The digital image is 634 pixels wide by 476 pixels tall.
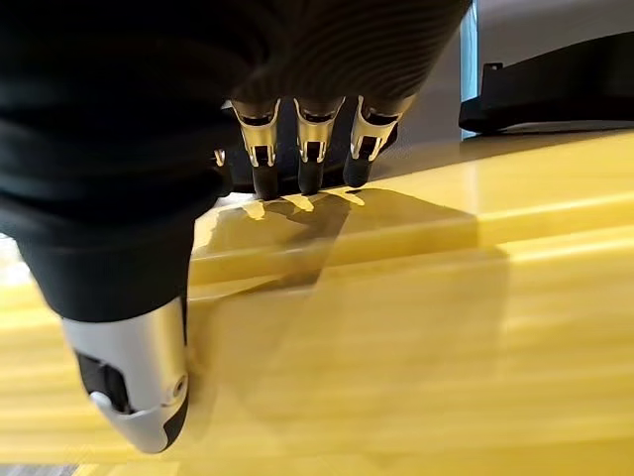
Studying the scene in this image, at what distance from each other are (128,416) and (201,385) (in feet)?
0.072

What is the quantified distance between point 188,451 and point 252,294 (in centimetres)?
5.9

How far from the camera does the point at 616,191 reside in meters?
0.083

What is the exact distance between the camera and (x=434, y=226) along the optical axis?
8.8 cm

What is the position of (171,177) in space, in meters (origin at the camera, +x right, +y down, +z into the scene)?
(-0.022, -0.013, 0.052)

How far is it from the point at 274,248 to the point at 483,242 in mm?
58

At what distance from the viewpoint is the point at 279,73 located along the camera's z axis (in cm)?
6.6

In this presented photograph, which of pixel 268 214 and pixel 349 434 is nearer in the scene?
pixel 349 434

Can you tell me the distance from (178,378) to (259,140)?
3.87 inches

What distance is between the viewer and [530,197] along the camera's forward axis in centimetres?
9.2

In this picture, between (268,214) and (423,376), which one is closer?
(423,376)

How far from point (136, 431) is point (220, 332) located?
0.101ft

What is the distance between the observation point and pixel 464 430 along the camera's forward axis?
0.082 m

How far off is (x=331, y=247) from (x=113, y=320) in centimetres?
5.7

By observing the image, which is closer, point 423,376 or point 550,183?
point 423,376

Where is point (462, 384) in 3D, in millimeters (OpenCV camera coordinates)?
(40, 33, 79)

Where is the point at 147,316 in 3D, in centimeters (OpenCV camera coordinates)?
(-3.2, 1.3, 6.5)

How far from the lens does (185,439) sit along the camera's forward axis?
10.1 centimetres

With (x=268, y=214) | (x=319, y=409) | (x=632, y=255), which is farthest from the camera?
(x=268, y=214)

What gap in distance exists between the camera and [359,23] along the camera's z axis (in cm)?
5.6

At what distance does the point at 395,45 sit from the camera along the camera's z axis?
63 millimetres

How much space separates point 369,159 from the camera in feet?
0.490

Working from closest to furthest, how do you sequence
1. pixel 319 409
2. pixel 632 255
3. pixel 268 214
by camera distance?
pixel 632 255
pixel 319 409
pixel 268 214
